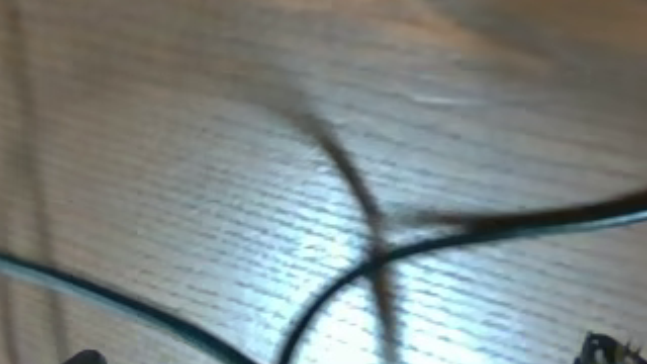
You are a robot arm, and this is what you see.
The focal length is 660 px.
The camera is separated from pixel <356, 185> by 18 cm.
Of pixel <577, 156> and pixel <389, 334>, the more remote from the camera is pixel <389, 334>.
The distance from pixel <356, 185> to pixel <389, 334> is 4 cm.
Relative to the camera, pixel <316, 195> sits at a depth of 19 cm.
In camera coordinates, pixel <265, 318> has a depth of 20 cm.
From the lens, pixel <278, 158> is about 19 cm away.
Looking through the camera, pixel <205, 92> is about 19 cm away.
